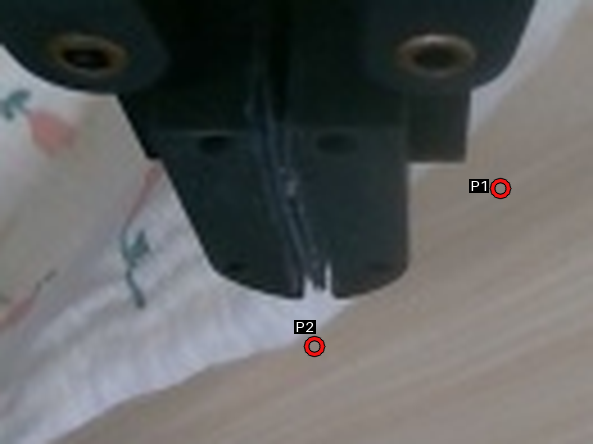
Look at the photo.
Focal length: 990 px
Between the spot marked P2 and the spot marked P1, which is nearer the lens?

The spot marked P1.

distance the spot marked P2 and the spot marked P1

9.8 cm.

